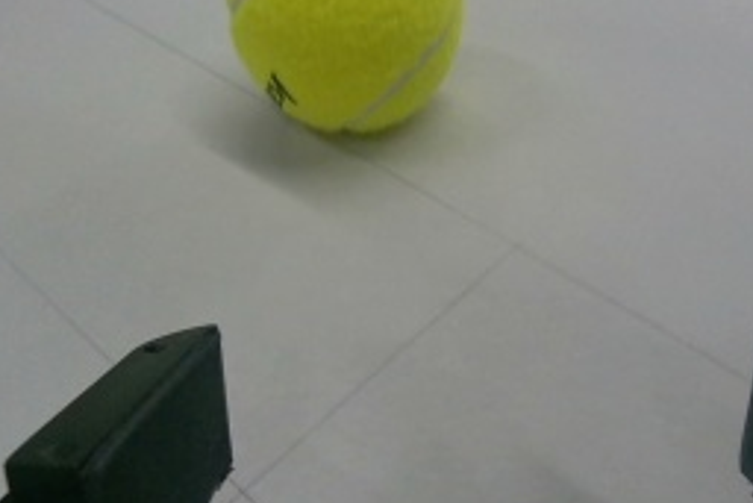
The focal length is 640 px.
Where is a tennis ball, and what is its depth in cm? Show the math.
Pixel: (345, 39)
Opposite edges: (239, 54), (454, 54)
Size in pixels = 454 - 239 = 215 px
Physical size: about 5.8 cm
Depth = focal length * physical size / size in pixels = 640 * 5.8 / 215 = 17.3 cm
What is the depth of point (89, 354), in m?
0.149
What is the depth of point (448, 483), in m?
0.130
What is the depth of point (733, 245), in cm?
17.2
